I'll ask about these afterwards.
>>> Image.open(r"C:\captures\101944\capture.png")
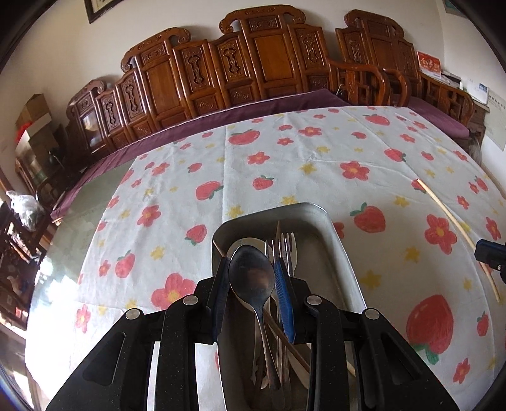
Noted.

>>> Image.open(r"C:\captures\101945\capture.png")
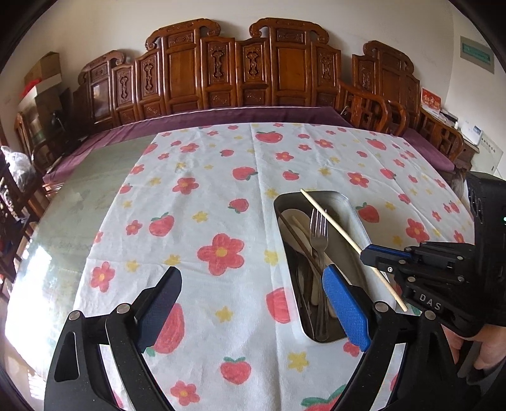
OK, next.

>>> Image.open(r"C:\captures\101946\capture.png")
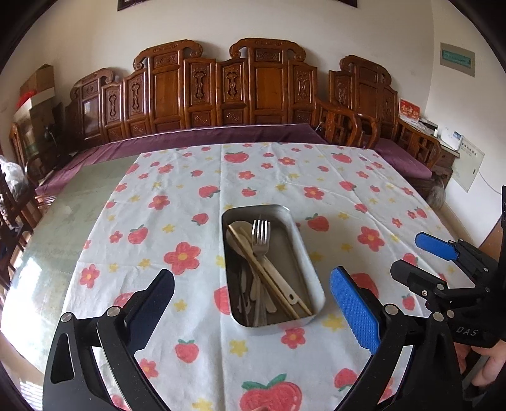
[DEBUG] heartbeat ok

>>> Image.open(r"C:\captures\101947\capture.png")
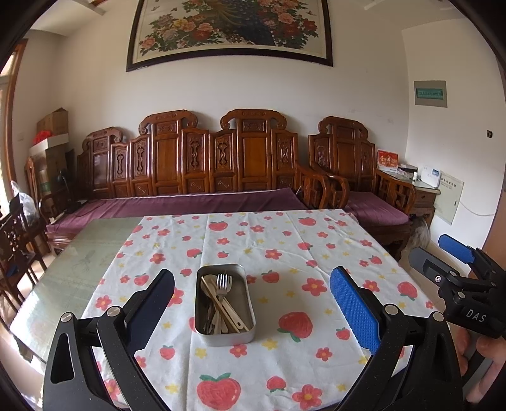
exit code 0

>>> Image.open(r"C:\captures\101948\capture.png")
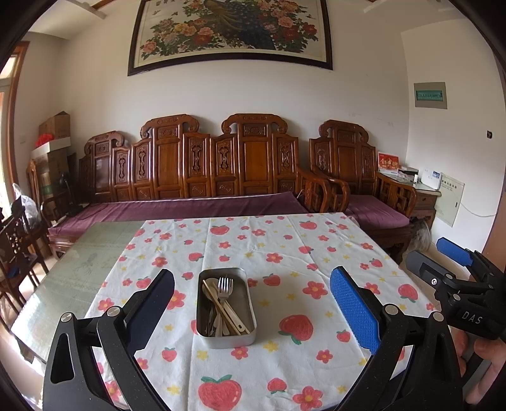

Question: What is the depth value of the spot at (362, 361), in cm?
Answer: 27.3 centimeters

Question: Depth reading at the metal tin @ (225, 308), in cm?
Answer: 41.1 centimeters

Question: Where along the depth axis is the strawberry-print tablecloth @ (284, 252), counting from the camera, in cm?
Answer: 65.7 centimeters

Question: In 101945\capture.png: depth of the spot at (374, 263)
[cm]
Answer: 16.2 centimeters

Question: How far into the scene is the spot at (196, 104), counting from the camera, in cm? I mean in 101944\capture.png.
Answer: 101.8 centimeters

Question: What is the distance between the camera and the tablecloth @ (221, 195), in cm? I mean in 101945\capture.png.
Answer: 36.2 centimeters

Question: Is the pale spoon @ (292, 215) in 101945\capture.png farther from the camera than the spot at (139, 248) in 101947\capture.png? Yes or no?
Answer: no

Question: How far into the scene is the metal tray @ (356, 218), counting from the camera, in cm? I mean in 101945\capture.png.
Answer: 25.4 centimeters

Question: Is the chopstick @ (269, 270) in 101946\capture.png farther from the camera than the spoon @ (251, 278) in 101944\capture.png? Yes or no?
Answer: yes

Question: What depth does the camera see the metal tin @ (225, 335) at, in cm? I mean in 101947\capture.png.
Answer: 31.0 centimeters

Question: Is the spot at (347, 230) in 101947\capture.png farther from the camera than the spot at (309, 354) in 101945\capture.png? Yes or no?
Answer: yes

